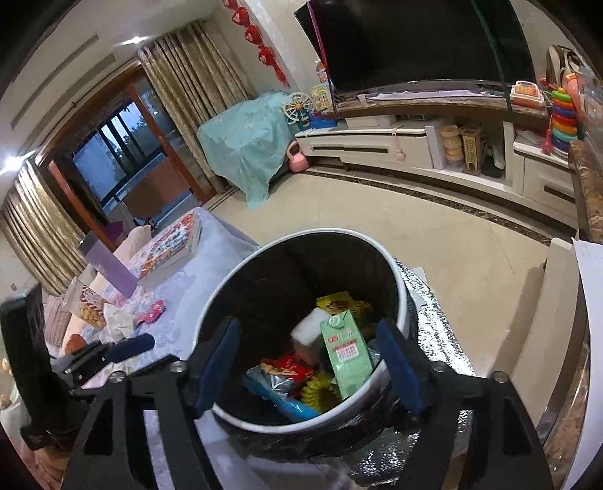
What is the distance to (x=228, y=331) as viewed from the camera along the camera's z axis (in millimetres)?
95

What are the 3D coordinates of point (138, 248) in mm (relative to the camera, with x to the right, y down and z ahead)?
(-1434, -84, 1593)

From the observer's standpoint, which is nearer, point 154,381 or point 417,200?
point 154,381

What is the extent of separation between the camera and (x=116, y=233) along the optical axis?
2.412 meters

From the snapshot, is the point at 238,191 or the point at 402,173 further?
the point at 238,191

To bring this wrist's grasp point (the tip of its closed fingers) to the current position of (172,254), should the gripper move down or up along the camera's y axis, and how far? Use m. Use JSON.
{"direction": "up", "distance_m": 0.043}

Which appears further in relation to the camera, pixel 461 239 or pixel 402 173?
pixel 402 173

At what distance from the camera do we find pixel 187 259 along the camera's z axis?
1.328ft

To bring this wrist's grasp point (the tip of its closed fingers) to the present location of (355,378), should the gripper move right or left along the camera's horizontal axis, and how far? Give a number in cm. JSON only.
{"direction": "right", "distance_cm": 4.0}

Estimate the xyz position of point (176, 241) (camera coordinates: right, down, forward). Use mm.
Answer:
(-285, -37, 448)

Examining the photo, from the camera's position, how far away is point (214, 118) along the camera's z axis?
77.50 inches

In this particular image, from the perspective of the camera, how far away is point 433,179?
95.4 centimetres

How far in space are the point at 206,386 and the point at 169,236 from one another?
534mm

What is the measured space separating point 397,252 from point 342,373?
729 millimetres

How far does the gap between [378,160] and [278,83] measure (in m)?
1.367

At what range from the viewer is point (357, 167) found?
4.636 feet

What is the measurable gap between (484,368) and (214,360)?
2.090 feet

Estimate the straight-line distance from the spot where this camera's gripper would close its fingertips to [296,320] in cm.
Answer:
16.8

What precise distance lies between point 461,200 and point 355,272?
909 mm

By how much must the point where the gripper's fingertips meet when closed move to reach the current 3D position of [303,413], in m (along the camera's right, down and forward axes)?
(-0.004, 0.110, 0.056)

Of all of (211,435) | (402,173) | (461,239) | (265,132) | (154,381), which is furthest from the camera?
(265,132)

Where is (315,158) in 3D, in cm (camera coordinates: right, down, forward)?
(7.0, -80.5, 174.3)

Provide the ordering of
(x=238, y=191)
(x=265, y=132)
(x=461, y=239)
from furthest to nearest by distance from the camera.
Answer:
(x=238, y=191) > (x=265, y=132) > (x=461, y=239)

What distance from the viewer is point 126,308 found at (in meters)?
0.414

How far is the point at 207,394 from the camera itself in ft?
0.218

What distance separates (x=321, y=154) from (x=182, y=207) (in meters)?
2.565

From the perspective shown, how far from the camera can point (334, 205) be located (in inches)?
49.91
